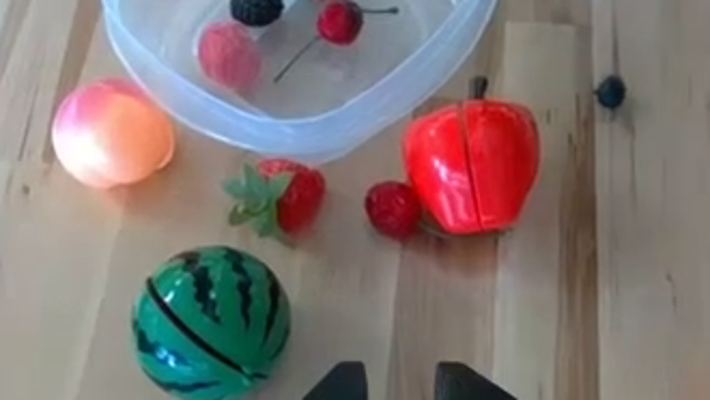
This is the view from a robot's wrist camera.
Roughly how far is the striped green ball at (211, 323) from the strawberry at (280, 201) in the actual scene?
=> 7.6 cm
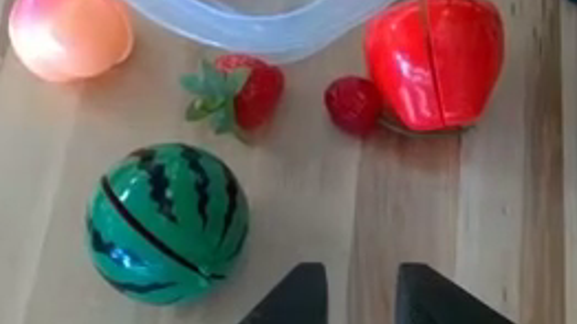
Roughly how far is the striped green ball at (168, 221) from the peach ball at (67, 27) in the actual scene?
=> 11.5 cm
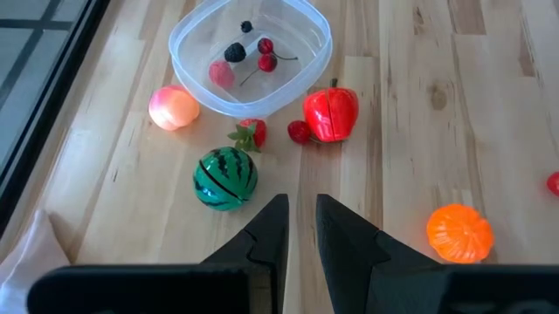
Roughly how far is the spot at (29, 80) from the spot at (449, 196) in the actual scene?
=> 207.6 cm
